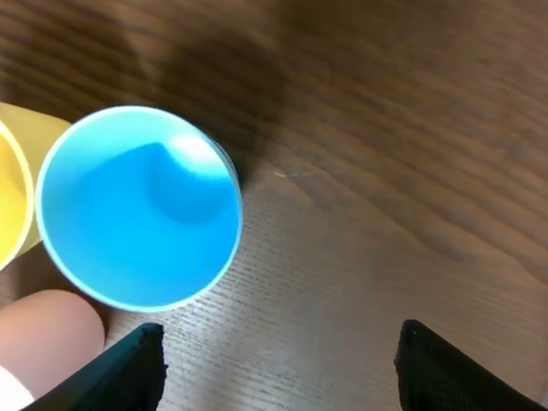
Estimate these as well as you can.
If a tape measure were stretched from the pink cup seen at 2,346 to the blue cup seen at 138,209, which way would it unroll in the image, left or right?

Right

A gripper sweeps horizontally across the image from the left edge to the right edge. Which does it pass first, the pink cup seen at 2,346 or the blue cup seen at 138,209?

The pink cup

